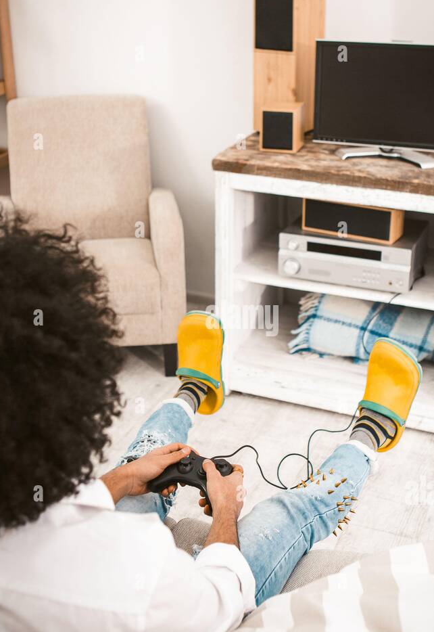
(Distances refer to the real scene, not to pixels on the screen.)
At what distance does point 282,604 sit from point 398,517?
3.59 feet

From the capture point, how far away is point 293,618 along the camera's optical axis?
3.41 ft

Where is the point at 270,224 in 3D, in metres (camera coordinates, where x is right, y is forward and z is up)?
(0.20, 2.94, 0.33)

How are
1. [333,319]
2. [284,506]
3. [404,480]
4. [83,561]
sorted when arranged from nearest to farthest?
[83,561] → [284,506] → [404,480] → [333,319]

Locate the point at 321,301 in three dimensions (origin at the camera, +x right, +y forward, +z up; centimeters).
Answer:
(35, 272, 5)

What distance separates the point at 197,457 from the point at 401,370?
2.12 feet

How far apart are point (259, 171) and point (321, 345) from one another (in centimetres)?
64

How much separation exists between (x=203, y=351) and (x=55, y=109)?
1377 mm

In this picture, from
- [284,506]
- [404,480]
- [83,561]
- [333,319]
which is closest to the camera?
[83,561]

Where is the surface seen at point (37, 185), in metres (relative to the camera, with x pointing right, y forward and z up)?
(-0.66, 3.03, 0.48)

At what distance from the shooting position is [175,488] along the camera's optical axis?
1.54m

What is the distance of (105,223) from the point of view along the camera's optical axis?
3067 mm

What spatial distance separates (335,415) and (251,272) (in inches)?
21.3

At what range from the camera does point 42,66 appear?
3352 mm

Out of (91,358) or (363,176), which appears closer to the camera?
(91,358)

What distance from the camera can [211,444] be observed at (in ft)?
8.03

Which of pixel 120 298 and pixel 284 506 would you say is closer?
pixel 284 506

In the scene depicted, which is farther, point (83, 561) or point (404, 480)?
point (404, 480)

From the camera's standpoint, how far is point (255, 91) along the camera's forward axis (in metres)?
2.65

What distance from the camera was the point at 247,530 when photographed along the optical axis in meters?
1.37

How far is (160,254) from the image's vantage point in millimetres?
2701

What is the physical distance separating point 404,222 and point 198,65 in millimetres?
1021

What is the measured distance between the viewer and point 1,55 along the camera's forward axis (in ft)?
11.1
